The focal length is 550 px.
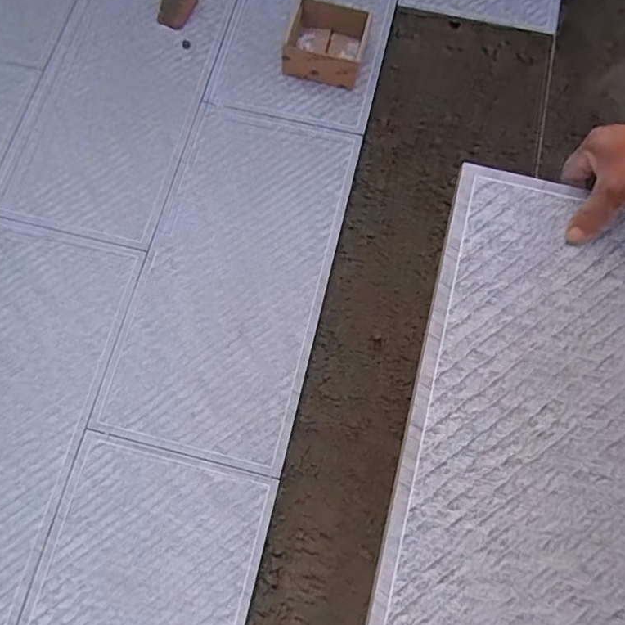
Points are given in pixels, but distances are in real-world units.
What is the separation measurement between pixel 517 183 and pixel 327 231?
0.417 m

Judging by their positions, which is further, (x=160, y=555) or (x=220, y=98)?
(x=220, y=98)

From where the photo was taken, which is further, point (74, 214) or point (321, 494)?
point (74, 214)

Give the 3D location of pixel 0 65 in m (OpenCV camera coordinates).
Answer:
(-0.582, -0.461, 1.005)

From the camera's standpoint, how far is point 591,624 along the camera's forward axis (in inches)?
18.58

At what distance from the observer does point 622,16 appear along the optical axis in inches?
48.07

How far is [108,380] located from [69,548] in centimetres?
24.1

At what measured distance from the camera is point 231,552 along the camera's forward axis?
773 mm

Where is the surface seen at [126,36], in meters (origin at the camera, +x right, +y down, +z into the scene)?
(-0.352, -0.522, 1.031)

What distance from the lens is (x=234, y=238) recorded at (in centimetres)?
93.2

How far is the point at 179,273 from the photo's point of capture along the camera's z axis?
901mm

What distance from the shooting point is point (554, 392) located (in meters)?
0.511

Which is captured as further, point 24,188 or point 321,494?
point 24,188

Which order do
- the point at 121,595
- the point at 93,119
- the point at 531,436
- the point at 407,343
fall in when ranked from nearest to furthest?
the point at 531,436
the point at 121,595
the point at 407,343
the point at 93,119

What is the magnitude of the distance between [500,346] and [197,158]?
2.157ft

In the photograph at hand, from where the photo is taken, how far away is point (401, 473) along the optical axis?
0.493 metres

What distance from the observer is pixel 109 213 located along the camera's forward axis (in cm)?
92.8

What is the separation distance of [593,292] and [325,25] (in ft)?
2.463

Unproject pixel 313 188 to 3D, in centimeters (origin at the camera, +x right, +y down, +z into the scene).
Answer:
(0.1, -21.5, 96.2)

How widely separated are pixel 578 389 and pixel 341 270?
47.4 cm

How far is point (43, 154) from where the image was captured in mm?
961

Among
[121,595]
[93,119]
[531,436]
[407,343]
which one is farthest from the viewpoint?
[93,119]

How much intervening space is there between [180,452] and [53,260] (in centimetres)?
38.5
